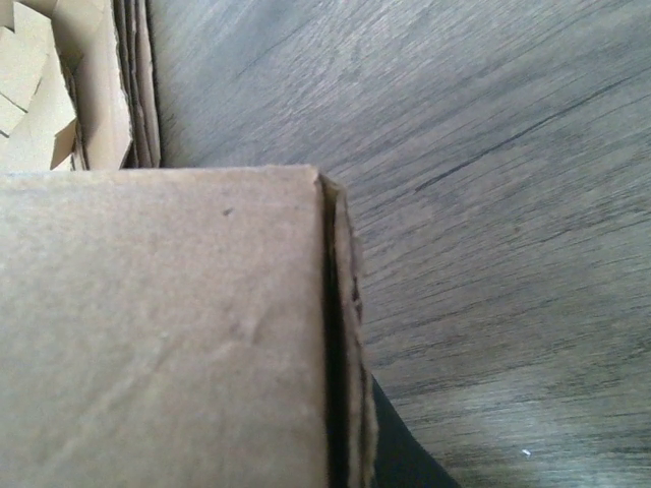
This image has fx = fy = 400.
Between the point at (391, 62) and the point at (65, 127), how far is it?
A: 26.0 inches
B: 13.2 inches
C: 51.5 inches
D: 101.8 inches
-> B
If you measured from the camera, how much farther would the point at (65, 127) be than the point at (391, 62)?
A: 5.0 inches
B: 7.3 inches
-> B
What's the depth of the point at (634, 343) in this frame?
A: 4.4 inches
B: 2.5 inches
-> A
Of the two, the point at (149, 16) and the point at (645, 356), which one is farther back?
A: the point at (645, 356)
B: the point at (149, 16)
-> B
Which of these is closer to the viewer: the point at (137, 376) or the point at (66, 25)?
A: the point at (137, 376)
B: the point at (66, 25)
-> A
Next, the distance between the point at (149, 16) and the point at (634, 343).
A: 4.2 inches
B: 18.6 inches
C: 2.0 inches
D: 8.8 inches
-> B
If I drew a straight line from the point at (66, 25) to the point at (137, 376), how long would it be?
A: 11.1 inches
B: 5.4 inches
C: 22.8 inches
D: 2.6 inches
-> C
